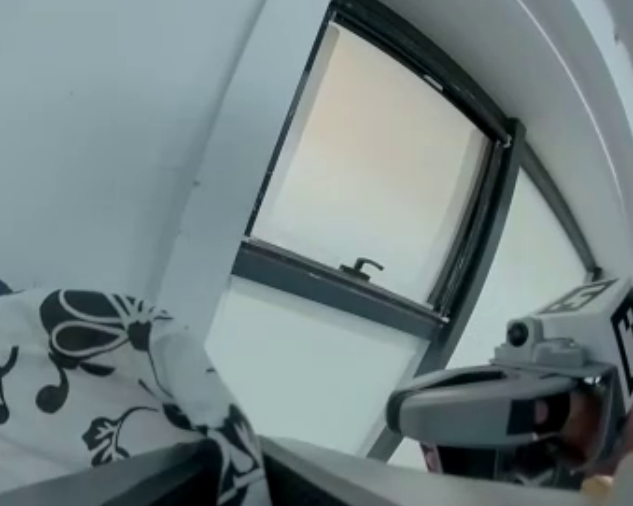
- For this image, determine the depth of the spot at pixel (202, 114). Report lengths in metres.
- The spot at pixel (202, 114) sits about 0.377 m away.
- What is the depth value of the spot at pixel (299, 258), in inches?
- 31.1 in or so.
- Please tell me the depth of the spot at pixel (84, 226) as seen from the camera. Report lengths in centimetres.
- Roughly 31.8 cm from the viewpoint.
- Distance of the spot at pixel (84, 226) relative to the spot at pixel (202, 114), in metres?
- Roughly 0.240 m.
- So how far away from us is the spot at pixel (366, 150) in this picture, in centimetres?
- The spot at pixel (366, 150) sits about 91.7 cm away.
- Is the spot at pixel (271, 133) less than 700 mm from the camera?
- yes
